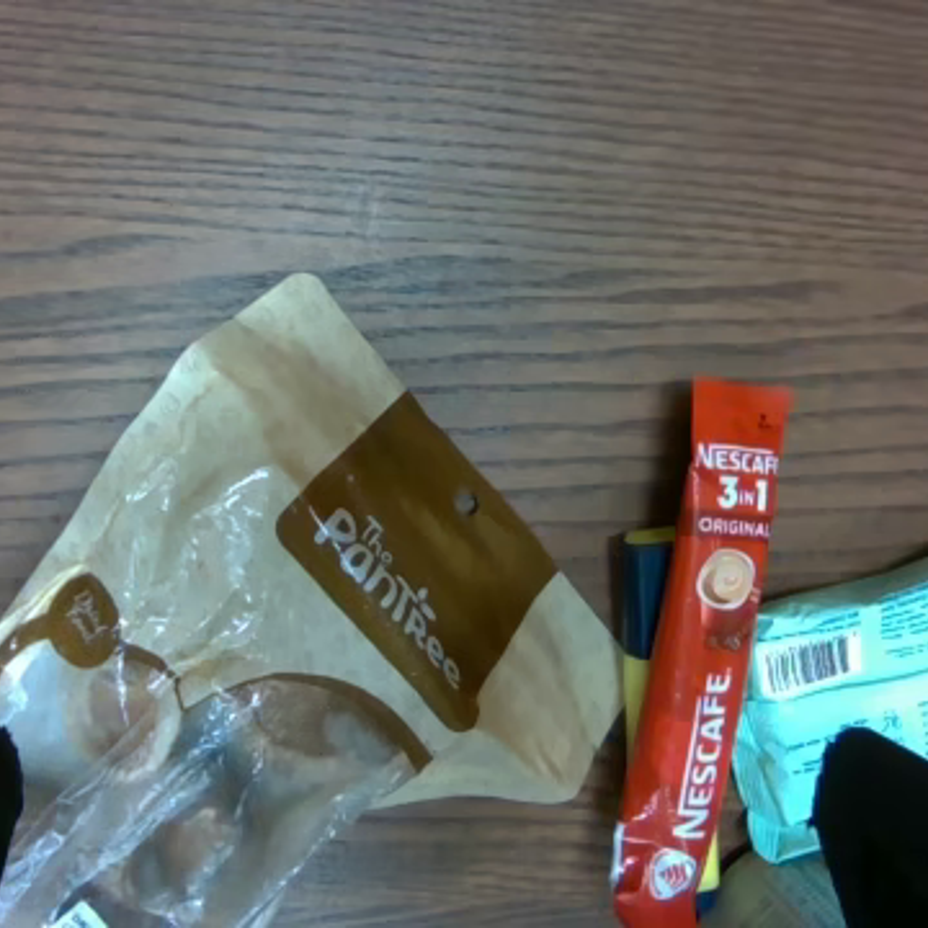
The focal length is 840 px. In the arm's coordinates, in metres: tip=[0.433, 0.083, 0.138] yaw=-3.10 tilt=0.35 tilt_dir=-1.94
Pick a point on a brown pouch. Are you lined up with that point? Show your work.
Brown pouch: at (380, 547)
Spot straight below the gripper: (357, 557)
Error right in the image ≈ 0.006 m
Error up in the image ≈ 0.002 m
Image right, in the arm's axes = (cos(yaw), sin(yaw)) = (cos(-3.10), sin(-3.10)) = (-0.999, -0.042)
Image up, in the arm's axes = (-sin(yaw), cos(yaw)) = (0.042, -0.999)
Move = error right · image right + error up · image up = 0.006 · (-0.999, -0.042) + 0.002 · (0.042, -0.999) = (-0.006, -0.002) m
Target = tip + move = (0.433, 0.083) + (-0.006, -0.002) = (0.427, 0.081) m
Distance to move = √((-0.006)² + (-0.002)²) = 0.006 m
Lined up (within 0.02 m)? 0.006 < 0.02, so yes
